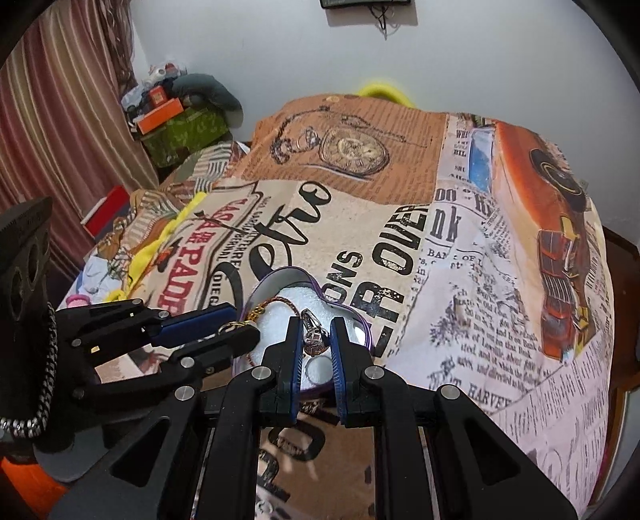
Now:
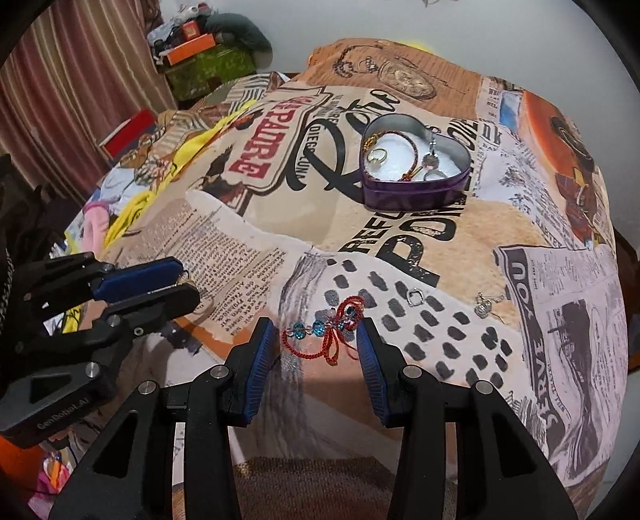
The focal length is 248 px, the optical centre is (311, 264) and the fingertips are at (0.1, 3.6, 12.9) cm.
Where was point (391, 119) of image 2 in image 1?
[278, 279]
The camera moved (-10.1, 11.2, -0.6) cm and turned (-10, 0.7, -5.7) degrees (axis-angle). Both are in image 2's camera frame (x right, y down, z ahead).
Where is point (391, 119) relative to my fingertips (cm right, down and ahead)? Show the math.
Match in image 1: (278, 279)
Lens distortion: too large to triangulate
Depth by eye ≈ 19.9 cm
Right of the camera ≈ 7.7 cm
Down from the camera ≈ -13.9 cm
From the fingertips = (right, down, depth) - fingertips = (7.7, -13.9, 19.9) - (0.1, 3.6, 12.9) = (7.6, -17.5, 7.0) cm
Is that point where the fingertips would close? no
